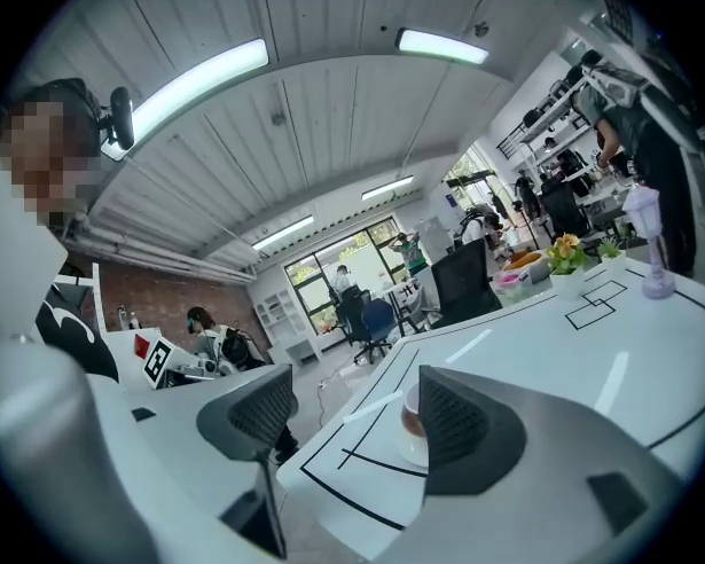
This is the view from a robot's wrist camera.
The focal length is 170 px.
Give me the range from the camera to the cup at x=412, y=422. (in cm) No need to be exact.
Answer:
19 cm
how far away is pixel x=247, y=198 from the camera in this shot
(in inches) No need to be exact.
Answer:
83 in
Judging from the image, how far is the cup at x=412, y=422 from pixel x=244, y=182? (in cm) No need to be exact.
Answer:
265 cm
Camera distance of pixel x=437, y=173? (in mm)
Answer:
3828 mm
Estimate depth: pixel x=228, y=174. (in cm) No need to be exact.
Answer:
158 cm
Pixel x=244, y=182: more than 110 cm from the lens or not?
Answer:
Yes
